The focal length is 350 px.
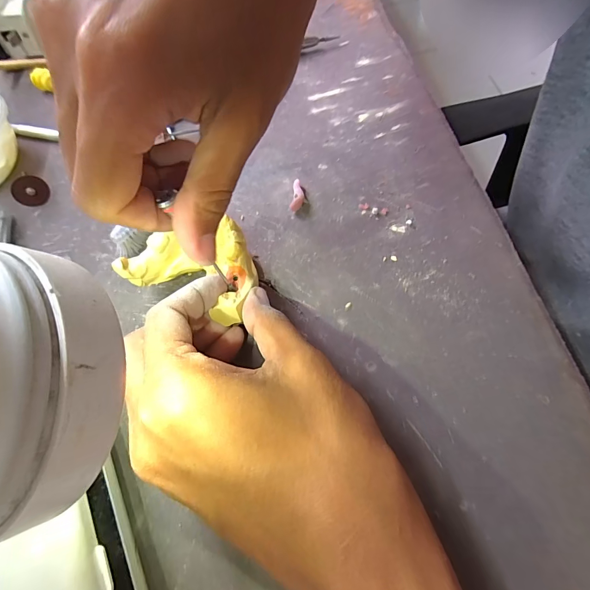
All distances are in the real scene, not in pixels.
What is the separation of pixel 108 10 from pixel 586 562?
0.24 meters

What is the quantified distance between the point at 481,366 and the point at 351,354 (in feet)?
0.20

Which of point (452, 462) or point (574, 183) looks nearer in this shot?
point (452, 462)

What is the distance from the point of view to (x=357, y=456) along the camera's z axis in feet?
0.37

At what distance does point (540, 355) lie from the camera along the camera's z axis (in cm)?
17.4

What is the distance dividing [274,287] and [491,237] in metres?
0.13

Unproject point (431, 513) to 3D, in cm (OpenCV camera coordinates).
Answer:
(5.7, 9.1, 15.2)

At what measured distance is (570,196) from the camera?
0.27 meters

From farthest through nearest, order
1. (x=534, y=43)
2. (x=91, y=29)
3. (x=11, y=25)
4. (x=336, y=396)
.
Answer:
(x=534, y=43) > (x=11, y=25) > (x=336, y=396) > (x=91, y=29)

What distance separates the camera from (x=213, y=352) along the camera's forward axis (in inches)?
6.97

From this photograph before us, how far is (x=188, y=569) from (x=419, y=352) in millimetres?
142

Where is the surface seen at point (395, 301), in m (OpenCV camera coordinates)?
(0.054, 0.004, 0.193)

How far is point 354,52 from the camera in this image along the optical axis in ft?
0.94

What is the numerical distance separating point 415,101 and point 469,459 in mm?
234

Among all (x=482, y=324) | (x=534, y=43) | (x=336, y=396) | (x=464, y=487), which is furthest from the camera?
(x=534, y=43)

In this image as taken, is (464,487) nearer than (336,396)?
No

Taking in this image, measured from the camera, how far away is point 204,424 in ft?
0.35

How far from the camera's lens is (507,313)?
18.4 cm

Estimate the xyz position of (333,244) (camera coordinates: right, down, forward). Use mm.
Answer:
(23, -31, 211)

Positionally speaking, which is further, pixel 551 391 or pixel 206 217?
pixel 551 391

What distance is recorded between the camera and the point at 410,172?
0.23 m

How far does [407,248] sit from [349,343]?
0.219 feet

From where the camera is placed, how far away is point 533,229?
328 mm
